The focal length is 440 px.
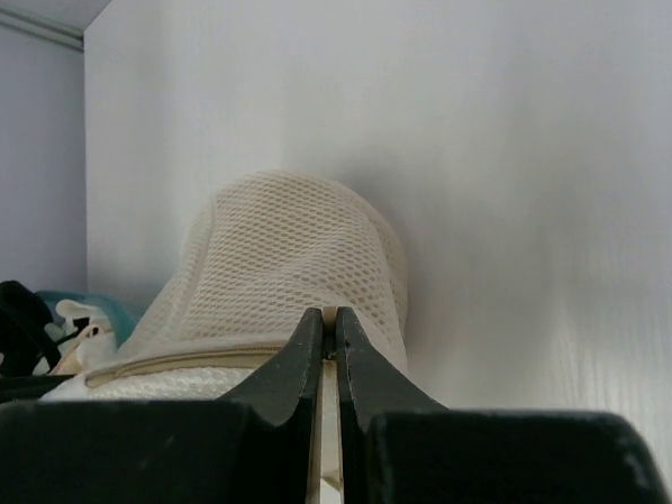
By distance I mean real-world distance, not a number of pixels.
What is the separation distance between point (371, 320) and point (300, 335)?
85 millimetres

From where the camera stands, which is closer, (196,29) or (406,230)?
(406,230)

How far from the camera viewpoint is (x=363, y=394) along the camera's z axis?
7.8 centimetres

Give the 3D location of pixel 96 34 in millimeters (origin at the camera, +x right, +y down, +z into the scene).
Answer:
(-392, -357, 721)

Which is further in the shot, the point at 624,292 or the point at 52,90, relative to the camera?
the point at 52,90

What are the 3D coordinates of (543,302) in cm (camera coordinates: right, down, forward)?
(11.8, 2.9, 24.7)

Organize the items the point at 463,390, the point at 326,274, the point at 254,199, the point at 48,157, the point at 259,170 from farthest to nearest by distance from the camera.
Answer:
the point at 48,157 > the point at 259,170 > the point at 463,390 > the point at 254,199 > the point at 326,274

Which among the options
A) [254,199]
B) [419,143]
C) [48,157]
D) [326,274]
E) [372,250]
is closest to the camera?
[326,274]

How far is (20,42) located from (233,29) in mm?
539

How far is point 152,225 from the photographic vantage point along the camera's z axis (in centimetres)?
57.1

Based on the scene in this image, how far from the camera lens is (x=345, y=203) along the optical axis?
9.71 inches

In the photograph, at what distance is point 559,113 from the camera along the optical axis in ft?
0.800

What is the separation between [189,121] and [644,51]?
44.2 cm

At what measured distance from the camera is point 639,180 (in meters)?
0.217

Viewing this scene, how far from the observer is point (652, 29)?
0.707 ft

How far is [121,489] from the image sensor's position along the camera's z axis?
30 mm

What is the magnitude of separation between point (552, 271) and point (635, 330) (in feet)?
0.162

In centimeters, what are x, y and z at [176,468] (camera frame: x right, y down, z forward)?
(-1.1, 1.5, 3.1)

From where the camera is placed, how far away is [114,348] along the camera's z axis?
0.426 m

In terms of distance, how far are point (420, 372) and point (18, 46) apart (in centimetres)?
86.5

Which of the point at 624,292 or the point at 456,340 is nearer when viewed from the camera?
the point at 624,292

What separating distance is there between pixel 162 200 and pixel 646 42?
0.504 meters

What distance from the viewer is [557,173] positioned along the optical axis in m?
0.244
